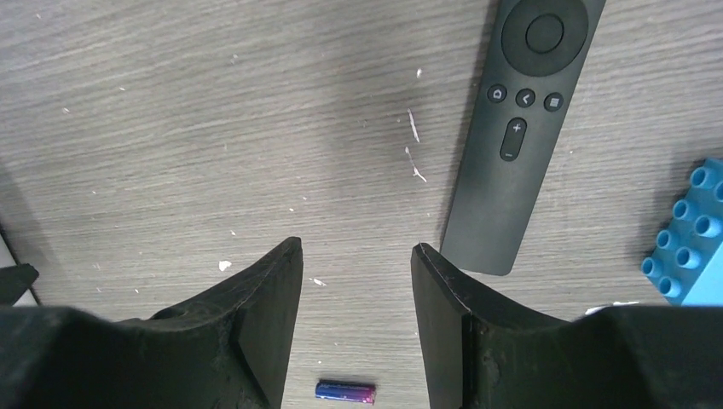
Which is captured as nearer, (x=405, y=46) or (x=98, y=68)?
(x=405, y=46)

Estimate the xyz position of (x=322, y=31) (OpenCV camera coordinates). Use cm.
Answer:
(-1.9, -8.2, 17.4)

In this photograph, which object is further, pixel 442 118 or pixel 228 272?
pixel 228 272

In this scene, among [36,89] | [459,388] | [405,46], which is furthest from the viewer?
[36,89]

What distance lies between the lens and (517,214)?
0.18 meters

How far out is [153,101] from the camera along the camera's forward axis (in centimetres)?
20.5

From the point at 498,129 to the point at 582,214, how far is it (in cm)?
6.6

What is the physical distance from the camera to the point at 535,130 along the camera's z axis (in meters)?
0.16

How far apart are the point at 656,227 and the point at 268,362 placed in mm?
192

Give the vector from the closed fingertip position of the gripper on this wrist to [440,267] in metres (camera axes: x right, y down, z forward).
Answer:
(0.026, 0.001, -0.040)

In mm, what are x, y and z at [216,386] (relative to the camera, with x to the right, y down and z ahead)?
(-25, 31, 63)

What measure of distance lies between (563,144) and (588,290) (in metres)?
0.09

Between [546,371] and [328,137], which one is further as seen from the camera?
[328,137]

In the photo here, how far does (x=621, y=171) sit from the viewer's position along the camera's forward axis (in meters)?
0.17

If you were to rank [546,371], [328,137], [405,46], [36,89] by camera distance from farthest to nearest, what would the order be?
[36,89]
[328,137]
[405,46]
[546,371]

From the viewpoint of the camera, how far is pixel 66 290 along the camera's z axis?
11.22 inches

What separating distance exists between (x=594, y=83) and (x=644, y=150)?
0.04 metres

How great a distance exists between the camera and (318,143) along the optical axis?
197mm

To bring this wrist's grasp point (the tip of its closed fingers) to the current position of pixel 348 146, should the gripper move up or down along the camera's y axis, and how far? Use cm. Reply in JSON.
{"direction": "up", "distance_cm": 4.8}

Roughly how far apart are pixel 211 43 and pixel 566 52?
0.17 m

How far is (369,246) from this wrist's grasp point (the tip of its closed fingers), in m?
0.07

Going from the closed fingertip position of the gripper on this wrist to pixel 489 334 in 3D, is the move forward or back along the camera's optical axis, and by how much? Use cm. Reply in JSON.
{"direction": "back", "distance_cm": 9.2}

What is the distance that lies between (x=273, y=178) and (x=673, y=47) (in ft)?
0.64

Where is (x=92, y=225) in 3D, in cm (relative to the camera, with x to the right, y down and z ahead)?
(-18.8, 1.4, 25.2)

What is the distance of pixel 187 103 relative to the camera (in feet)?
0.66

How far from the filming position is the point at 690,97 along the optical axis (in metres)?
0.16

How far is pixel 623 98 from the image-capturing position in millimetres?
161
